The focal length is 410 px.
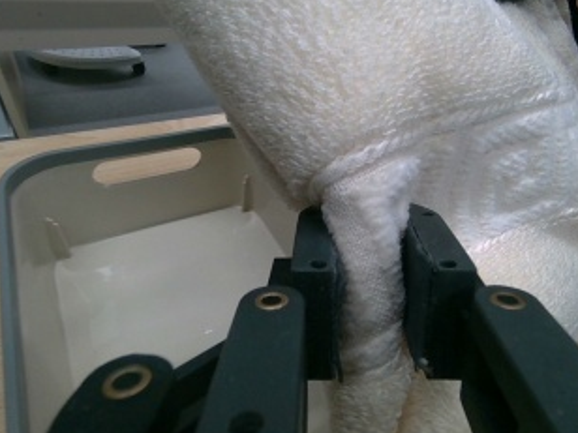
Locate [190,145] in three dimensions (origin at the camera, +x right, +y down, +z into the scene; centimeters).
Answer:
(-8.1, -5.9, 34.7)

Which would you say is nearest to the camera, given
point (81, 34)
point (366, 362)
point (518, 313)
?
point (518, 313)

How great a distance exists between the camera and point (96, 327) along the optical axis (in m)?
0.30

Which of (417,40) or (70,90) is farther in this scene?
(70,90)

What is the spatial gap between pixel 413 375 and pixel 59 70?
207.3 cm

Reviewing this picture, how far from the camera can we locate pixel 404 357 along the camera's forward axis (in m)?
0.09

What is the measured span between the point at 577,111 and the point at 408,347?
110 millimetres

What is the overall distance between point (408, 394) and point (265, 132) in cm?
6.8

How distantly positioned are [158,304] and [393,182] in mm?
268

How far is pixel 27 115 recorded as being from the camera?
1517 millimetres

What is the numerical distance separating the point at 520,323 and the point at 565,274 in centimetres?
7.0

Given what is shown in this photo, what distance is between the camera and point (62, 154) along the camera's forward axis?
0.31 meters

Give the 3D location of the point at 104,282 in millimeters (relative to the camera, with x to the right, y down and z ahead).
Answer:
(-142, 51, 329)

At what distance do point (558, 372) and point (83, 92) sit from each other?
6.242ft

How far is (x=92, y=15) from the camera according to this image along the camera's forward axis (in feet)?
4.10

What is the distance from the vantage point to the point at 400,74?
9.4 cm

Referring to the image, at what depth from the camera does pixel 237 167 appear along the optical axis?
0.38 meters

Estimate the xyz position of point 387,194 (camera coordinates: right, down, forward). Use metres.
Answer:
(0.022, -0.005, 0.091)

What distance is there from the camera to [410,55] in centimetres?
9.5

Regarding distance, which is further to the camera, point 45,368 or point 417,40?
point 45,368

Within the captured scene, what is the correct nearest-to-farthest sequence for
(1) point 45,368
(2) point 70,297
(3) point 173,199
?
(1) point 45,368 → (2) point 70,297 → (3) point 173,199

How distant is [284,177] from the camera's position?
96 mm

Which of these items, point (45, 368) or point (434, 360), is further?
point (45, 368)
